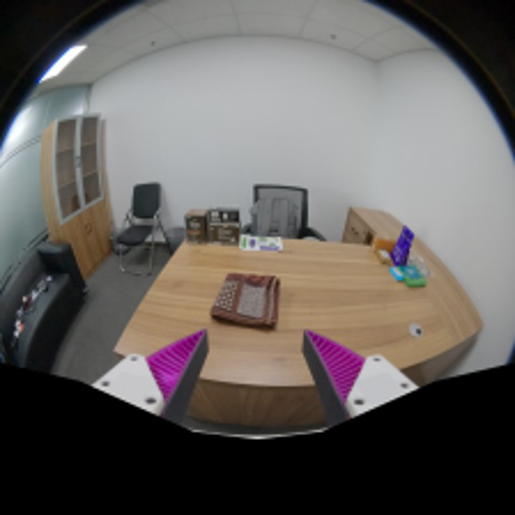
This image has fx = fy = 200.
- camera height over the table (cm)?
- The camera is at 45.1 cm.
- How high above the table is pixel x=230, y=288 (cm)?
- It's 4.5 cm up.
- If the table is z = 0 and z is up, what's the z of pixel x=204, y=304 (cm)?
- Its height is 0.0 cm.
